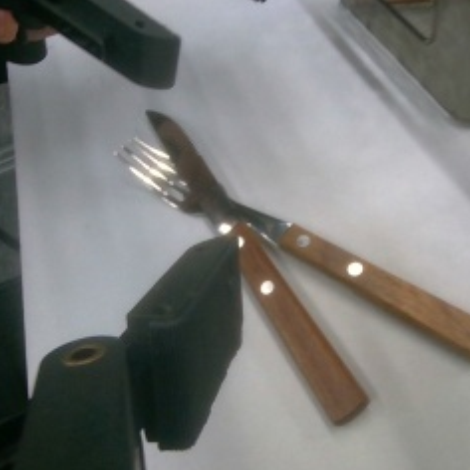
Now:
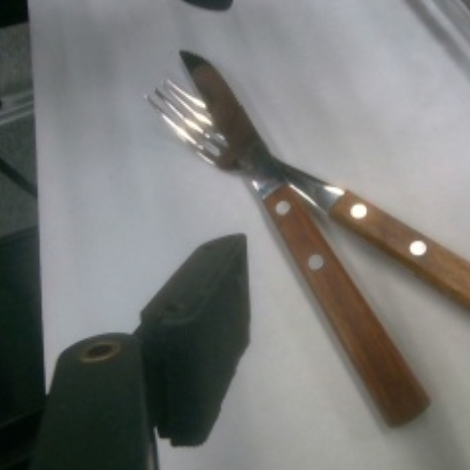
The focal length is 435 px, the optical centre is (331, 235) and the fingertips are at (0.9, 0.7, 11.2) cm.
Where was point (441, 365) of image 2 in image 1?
[379, 369]
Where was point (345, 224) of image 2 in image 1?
[292, 252]
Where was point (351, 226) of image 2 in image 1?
[297, 254]
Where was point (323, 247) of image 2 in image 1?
[274, 275]
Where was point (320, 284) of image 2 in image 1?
[272, 306]
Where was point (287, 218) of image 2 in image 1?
[242, 251]
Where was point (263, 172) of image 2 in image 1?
[222, 212]
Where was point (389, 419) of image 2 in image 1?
[334, 418]
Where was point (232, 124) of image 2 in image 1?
[194, 172]
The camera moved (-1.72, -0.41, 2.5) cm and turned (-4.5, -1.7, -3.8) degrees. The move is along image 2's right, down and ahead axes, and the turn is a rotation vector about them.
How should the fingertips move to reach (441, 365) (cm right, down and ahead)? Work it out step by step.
In image 1: (379, 369)
Lens distortion: small
With the camera's turn undone = (379, 369) rotated by (4.5, 1.7, 3.8) degrees = (383, 336)
Shift in x = 383 - 441 = -58 px
Pixels from centre = 383 - 331 = 52 px
Depth = (focal length * move right - pixels from centre * move ahead) / shift = (435 * (-1.72) - 52 * 2.5) / (-58) = (-748.2 - 130) / (-58) = -878.2 / (-58) = 15.1 cm
Right of the camera = (x - centre x) * depth / focal length = (441 - 331) * 15.1 / 435 = 3.8 cm
Down from the camera = (y - centre y) * depth / focal length = (365 - 235) * 15.1 / 435 = 4.5 cm
From the fingertips = (right, down, depth) - fingertips = (3.8, 4.5, 15.1) - (0.9, 0.7, 11.2) = (2.9, 3.8, 3.9) cm
Between the fingers? no
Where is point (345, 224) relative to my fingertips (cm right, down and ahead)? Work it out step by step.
In image 1: (292, 252)
Lens distortion: small
With the camera's turn undone = (292, 252) rotated by (4.5, 1.7, 3.8) degrees = (305, 216)
Shift in x = 305 - 345 = -40 px
Pixels from centre = 305 - 331 = -26 px
Depth = (focal length * move right - pixels from centre * move ahead) / shift = (435 * (-1.72) - (-26) * 2.5) / (-40) = (-748.2 - (-65)) / (-40) = -683.2 / (-40) = 17.1 cm
Right of the camera = (x - centre x) * depth / focal length = (345 - 331) * 17.1 / 435 = 0.6 cm
Down from the camera = (y - centre y) * depth / focal length = (224 - 235) * 17.1 / 435 = -0.4 cm
From the fingertips = (right, down, depth) - fingertips = (0.6, -0.4, 17.1) - (0.9, 0.7, 11.2) = (-0.3, -1.1, 5.9) cm
Between the fingers? no
